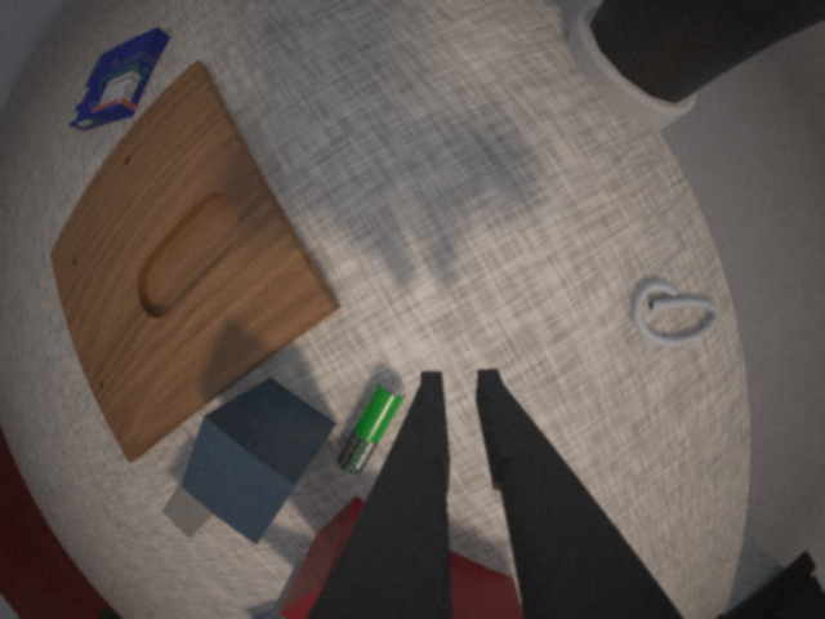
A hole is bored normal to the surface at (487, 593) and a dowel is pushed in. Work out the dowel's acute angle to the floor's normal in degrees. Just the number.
90
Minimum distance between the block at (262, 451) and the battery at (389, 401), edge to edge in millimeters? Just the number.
9
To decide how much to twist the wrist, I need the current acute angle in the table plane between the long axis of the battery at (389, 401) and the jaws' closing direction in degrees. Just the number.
60
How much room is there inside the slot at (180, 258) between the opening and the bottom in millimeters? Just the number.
9
